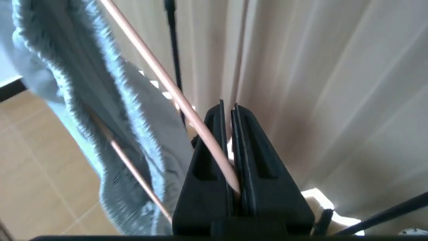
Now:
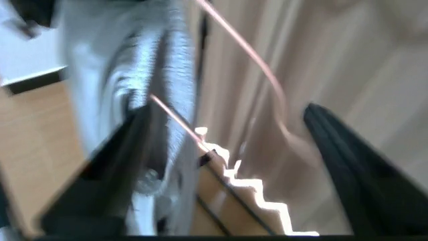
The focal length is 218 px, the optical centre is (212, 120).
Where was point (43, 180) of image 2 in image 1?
[41, 189]
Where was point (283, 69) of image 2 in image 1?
[262, 35]
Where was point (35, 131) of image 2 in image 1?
[21, 142]
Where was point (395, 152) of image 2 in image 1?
[383, 102]
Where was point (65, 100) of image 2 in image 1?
[44, 104]
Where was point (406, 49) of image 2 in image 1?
out of view
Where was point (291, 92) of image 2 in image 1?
[273, 58]
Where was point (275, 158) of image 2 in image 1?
[267, 126]
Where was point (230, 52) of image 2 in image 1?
[203, 25]
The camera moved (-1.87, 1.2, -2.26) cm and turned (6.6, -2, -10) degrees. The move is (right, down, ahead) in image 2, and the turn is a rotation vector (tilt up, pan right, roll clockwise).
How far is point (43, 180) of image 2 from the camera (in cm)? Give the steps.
Same point in image 1: (41, 189)
Lens distortion: small
Without the rotation = (41, 189) rotated by (-6.6, 2, 10) degrees = (36, 184)
Disparity in x = 36 - 43 = -7 px, too small to triangulate
Depth by eye ≈ 108.7 cm
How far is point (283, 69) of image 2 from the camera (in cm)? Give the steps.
Same point in image 1: (262, 35)
Lens distortion: small
Without the rotation = (262, 35) rotated by (-6.6, 2, 10) degrees = (280, 72)
Disparity in x = 280 - 283 = -3 px, too small to triangulate
Depth by eye ≈ 64.9 cm
